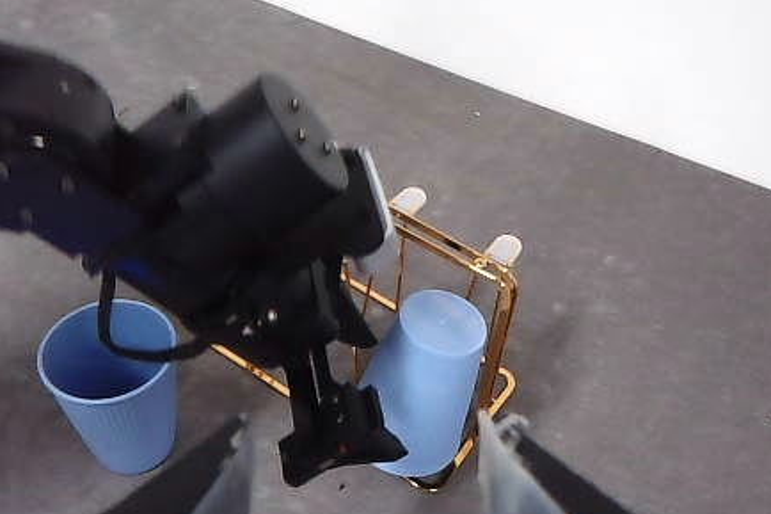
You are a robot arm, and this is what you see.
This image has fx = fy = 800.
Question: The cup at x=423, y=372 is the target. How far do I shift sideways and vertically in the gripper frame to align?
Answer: right: 0.027 metres; down: 0.150 metres

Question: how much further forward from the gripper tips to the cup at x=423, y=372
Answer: 0.308 metres

